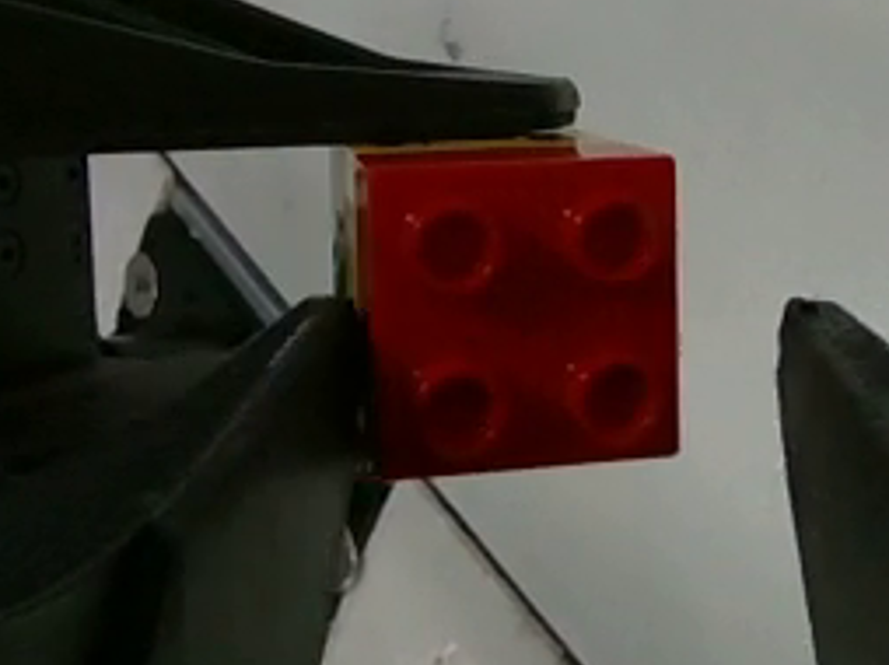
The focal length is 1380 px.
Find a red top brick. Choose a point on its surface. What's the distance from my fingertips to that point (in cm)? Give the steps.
Where the fingertips would meet: at (565, 328), depth ≈ 14.9 cm
Red top brick: at (516, 306), depth ≈ 13.6 cm
Forward = object depth − fingertip depth = 13.6 − 14.9 = -1.3 cm
Right of the fingertips ≈ -0.5 cm
Down from the fingertips ≈ -0.4 cm
Total distance = √(forward² + right² + down²) = √((-1.3)² + (-0.5)² + (-0.4)²) = 1.4 cm
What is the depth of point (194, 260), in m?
0.608
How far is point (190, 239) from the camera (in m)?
0.612
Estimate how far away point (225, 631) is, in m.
0.095
